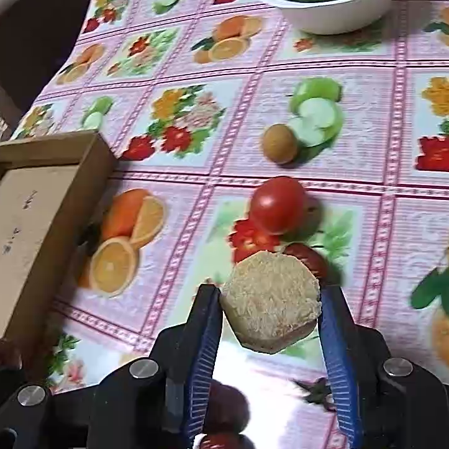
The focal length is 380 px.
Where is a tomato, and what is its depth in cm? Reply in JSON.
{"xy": [276, 203], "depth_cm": 20.9}
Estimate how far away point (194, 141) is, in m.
0.302
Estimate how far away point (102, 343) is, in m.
0.215
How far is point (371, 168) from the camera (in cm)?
23.3
